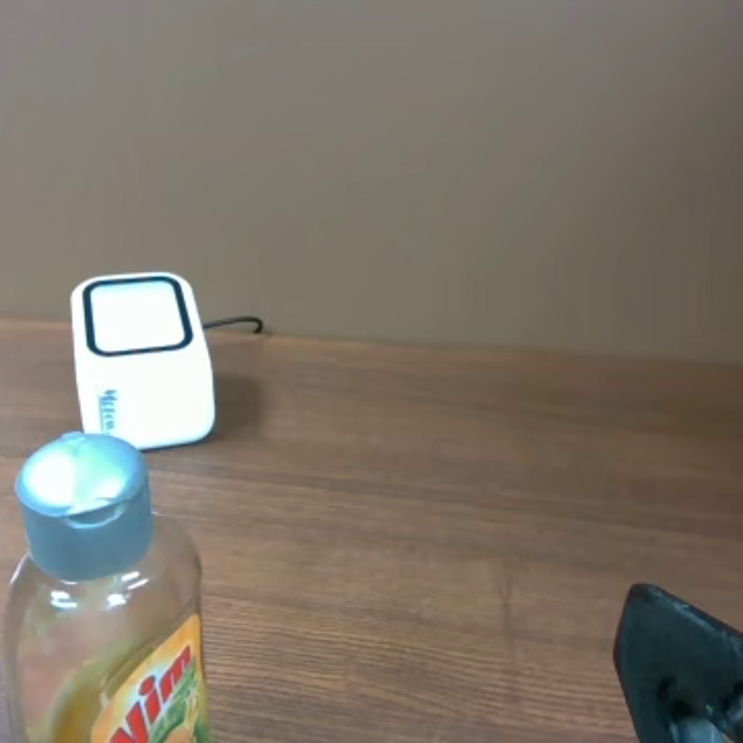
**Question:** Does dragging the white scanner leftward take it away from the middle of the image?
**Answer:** Yes.

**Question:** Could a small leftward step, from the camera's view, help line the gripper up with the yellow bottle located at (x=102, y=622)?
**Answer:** Yes.

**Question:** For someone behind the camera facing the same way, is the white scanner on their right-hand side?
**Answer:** No.

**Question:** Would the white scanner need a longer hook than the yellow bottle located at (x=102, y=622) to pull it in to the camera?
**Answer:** Yes.

